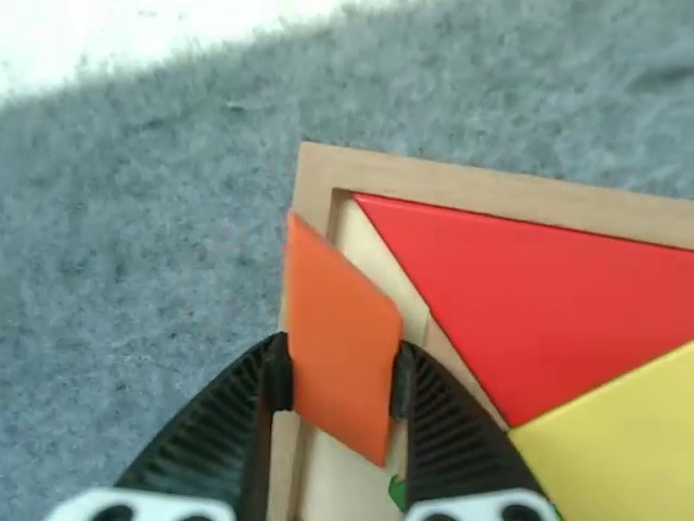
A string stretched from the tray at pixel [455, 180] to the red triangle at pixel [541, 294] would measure 32mm.
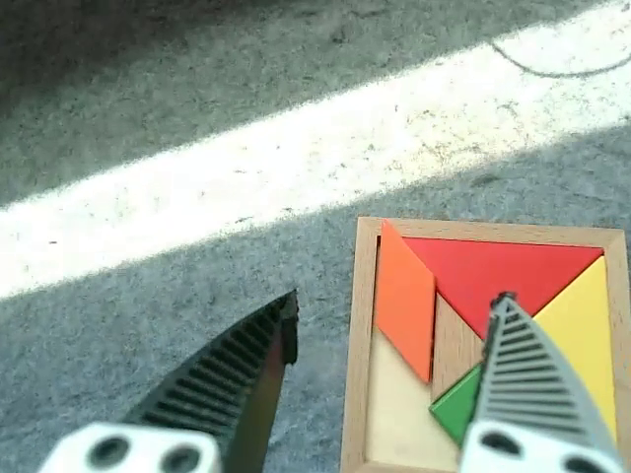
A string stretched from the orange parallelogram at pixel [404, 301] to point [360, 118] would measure 102mm.
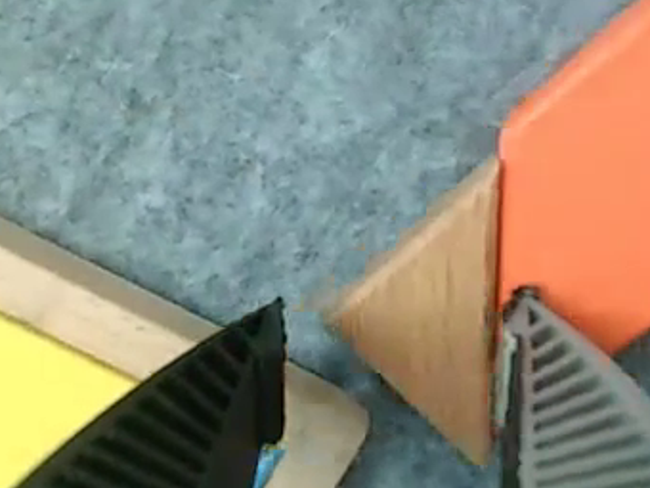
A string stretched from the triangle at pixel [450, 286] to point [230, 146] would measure 38mm.
